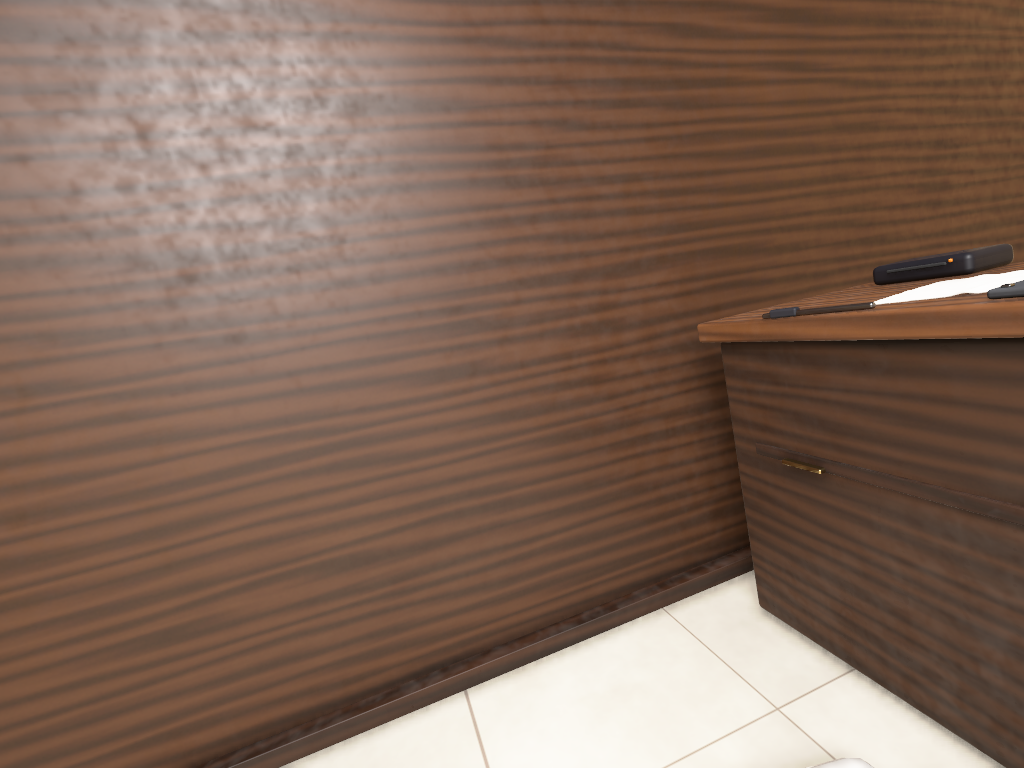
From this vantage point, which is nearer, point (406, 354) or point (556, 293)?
point (406, 354)

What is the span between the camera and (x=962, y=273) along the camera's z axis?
107.4cm

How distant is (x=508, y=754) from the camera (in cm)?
104.9

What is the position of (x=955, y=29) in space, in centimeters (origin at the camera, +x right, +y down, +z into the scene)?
(153.1, -122.4, 167.6)

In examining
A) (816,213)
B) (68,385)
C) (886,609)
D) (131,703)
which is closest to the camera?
(886,609)

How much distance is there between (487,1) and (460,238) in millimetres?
591

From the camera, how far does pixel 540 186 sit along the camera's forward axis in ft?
4.228

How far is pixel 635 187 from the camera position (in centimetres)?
136.9

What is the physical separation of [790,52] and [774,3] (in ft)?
0.478

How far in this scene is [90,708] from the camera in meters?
1.076

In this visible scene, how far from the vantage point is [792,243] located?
1540mm

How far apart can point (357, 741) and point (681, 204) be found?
1.651 meters

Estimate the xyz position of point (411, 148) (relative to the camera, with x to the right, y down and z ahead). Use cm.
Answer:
(-24.6, -57.6, 118.8)

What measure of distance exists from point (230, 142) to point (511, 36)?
733mm

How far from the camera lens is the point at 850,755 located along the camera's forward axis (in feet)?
2.949

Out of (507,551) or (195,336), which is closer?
(195,336)

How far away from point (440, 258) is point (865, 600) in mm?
1210

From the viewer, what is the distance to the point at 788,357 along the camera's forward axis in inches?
41.02

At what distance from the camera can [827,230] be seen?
157.7 cm

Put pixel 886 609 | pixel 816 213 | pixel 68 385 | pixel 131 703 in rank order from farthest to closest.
pixel 816 213, pixel 131 703, pixel 68 385, pixel 886 609

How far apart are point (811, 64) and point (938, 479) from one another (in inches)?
53.90

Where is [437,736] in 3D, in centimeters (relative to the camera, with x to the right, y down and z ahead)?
(-17.4, 82.4, 113.5)

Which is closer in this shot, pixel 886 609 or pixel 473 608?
pixel 886 609
